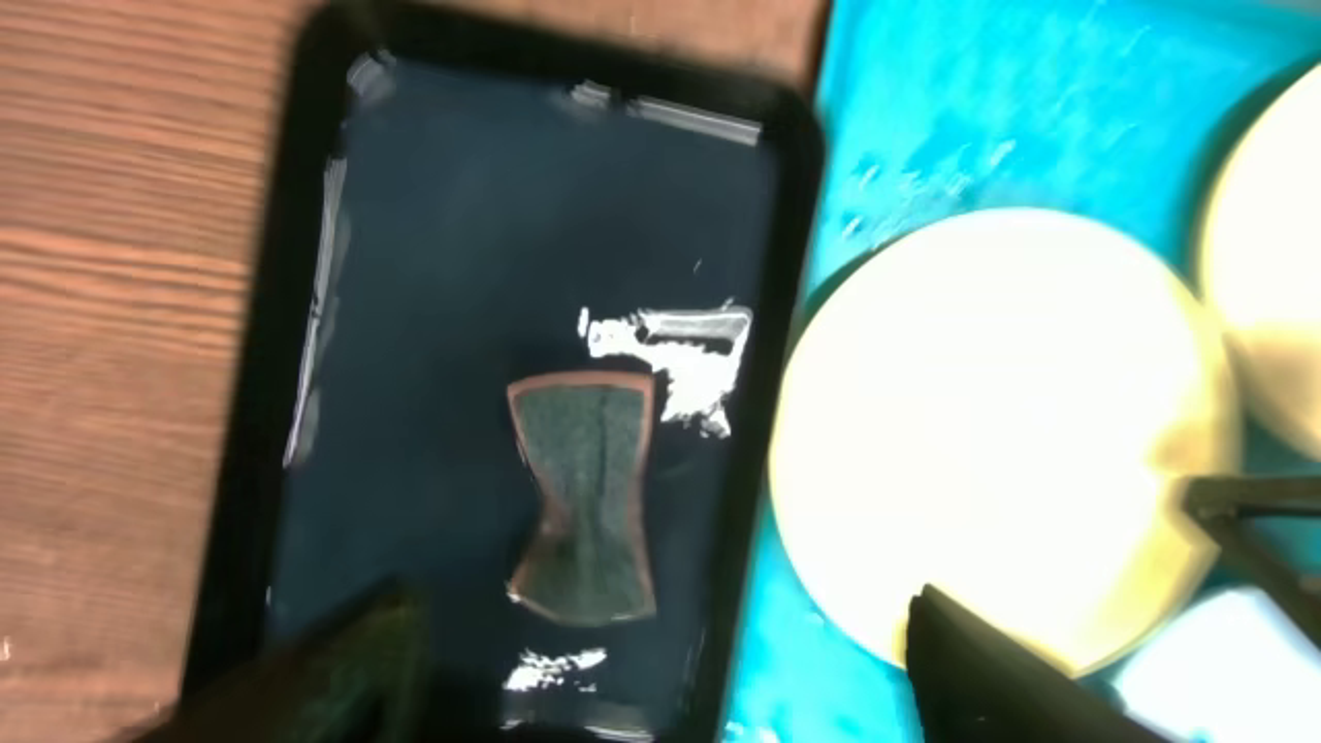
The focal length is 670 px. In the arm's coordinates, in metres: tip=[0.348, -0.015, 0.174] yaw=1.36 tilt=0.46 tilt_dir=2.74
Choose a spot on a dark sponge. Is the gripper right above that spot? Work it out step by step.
Dark sponge: pixel (585, 496)
Spot straight below the gripper: (622, 458)
Offset right in the picture ~ -0.013 m
Offset up in the picture ~ -0.014 m
Picture right, in the arm's axes = (cos(yaw), sin(yaw)) = (cos(1.36), sin(1.36)) = (0.209, 0.978)
Picture up, in the arm's axes = (-sin(yaw), cos(yaw)) = (-0.978, 0.209)
Move = offset right * picture right + offset up * picture up = -0.013 * (0.209, 0.978) + (-0.014) * (-0.978, 0.209) = (0.011, -0.016) m
New position = tip + move = (0.348, -0.015) + (0.011, -0.016) = (0.359, -0.031) m
Length of the move = sqrt(0.011**2 + (-0.016)**2) = 0.019 m
Lined up (within 0.02 m)? 0.019 < 0.02, so yes
